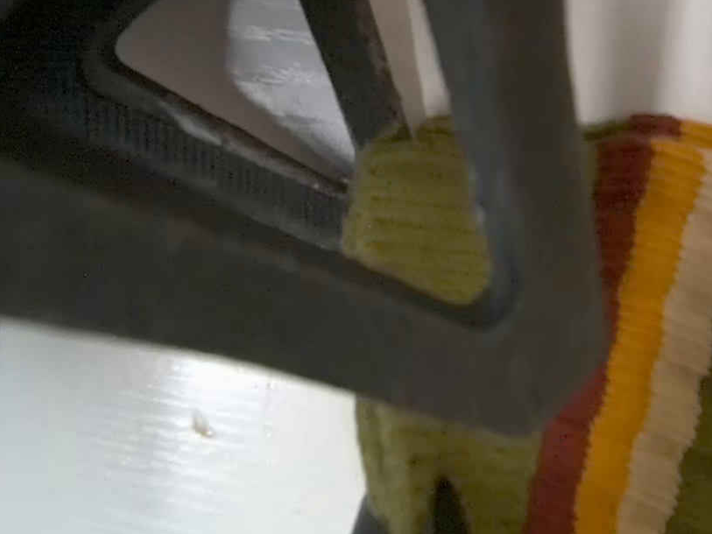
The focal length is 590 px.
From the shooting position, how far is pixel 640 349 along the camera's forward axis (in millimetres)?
109

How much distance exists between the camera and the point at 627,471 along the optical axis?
114mm

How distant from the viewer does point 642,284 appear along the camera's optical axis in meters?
0.107

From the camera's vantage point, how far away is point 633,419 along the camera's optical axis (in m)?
0.112

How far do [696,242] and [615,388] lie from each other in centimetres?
3.0

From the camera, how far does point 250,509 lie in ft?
0.450

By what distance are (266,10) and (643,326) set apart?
92mm

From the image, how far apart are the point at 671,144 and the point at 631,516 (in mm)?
67

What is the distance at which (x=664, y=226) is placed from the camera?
0.104 meters

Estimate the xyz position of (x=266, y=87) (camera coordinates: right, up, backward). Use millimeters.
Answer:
(-17, 34, -116)

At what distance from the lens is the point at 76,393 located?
13.8cm

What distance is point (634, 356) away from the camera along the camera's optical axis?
0.359ft

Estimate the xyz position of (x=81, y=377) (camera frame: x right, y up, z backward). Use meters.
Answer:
(-0.058, -0.021, -0.137)

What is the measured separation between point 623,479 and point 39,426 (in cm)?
12.3

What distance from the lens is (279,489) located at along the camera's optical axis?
0.135 meters

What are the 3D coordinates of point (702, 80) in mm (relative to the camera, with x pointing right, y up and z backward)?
(65, 32, -101)
